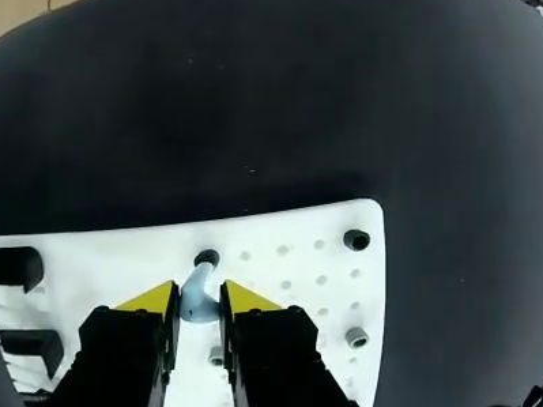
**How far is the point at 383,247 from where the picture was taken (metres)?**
0.157 meters.

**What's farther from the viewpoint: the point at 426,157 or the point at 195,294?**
The point at 426,157.

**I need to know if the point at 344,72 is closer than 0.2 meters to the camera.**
Yes.

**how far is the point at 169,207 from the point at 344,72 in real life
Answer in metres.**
0.133 meters.

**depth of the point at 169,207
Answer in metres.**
0.157 meters.

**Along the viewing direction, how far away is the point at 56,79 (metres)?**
0.149 meters.

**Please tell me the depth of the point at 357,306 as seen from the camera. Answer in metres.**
0.157 meters.

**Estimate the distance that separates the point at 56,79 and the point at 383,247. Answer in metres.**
0.244 meters.

